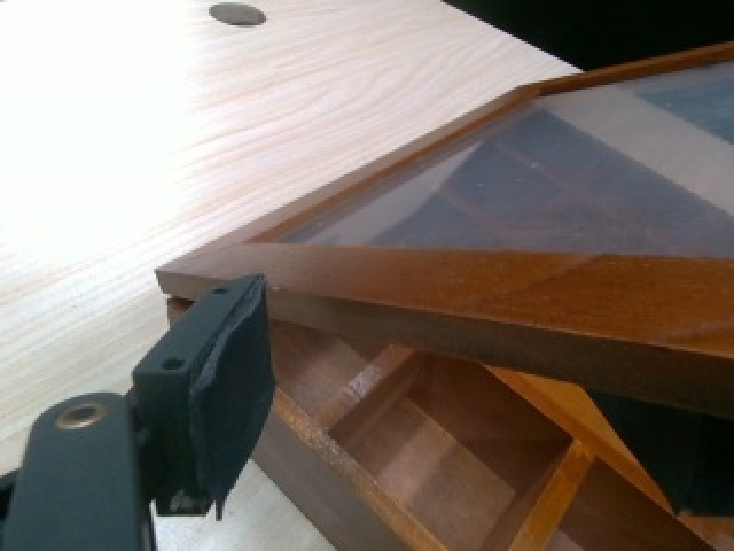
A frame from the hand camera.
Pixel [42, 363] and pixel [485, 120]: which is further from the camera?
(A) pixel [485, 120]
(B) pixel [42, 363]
A
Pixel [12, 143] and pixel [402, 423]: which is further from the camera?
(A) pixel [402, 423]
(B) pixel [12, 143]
B
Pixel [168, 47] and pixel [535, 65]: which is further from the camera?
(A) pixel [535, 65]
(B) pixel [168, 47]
A
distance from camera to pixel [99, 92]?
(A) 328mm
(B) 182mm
A
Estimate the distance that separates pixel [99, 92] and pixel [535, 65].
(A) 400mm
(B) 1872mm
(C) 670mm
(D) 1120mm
A
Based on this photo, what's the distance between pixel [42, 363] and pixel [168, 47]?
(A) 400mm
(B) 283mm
B
